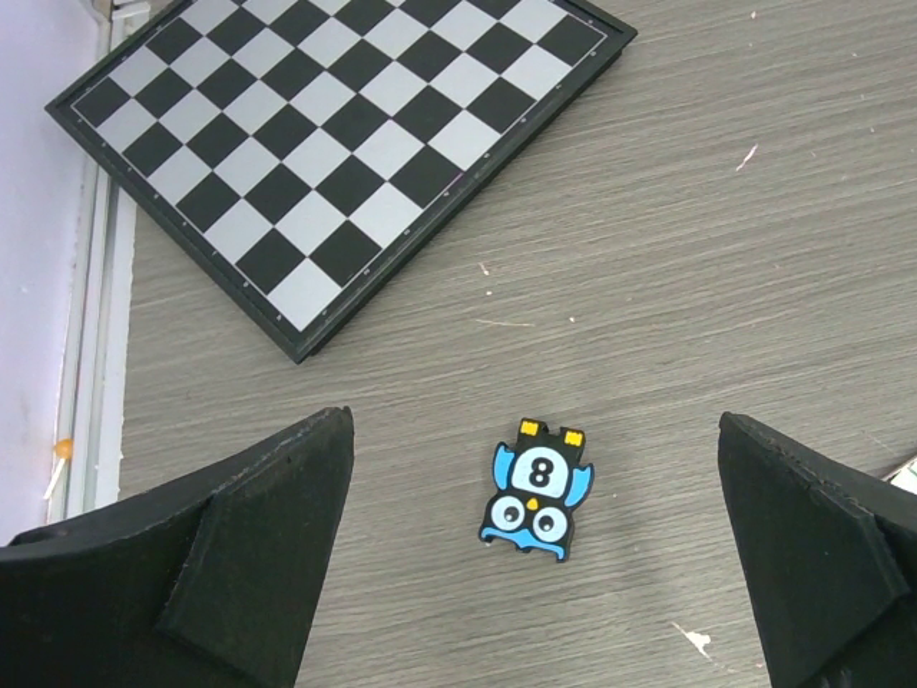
To center the gripper on the chessboard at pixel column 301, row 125, go left or right?
[1] left [2] right
1
Robot, how far are your fingertips from the black-and-blue owl gadget?
[1] 8.5 cm [2] 1.8 cm [3] 18.6 cm [4] 3.9 cm
3
Measured only along the gripper's pointing direction, how far away from the fingertips is the chessboard?
[1] 30.6 cm [2] 64.6 cm [3] 287.8 cm [4] 136.4 cm
1
